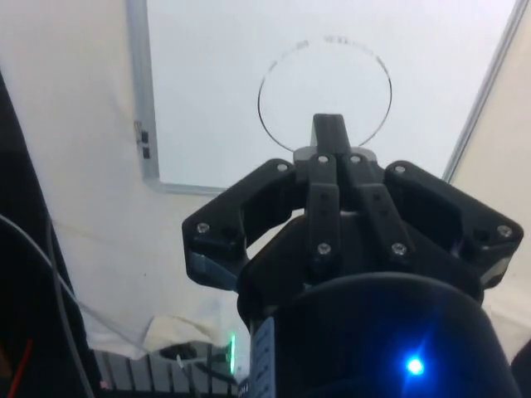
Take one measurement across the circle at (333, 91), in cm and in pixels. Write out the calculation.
Actual size ≈ 15.3 cm
Edges: (257, 98), (392, 86)
Size in the image = √((392 - 257)² + (98 - 86)²) = 136 px
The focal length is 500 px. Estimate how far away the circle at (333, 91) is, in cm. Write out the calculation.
Distance = focal length · actual size / size in the image = 500 · 15.3 / 136 = 56.2 cm
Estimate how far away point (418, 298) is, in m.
0.117
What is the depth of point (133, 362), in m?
1.019
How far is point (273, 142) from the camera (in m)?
0.627
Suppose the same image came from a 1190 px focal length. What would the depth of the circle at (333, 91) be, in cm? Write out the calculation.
Distance = focal length · actual size / size in the image = 1190 · 15.3 / 136 = 133.9 cm
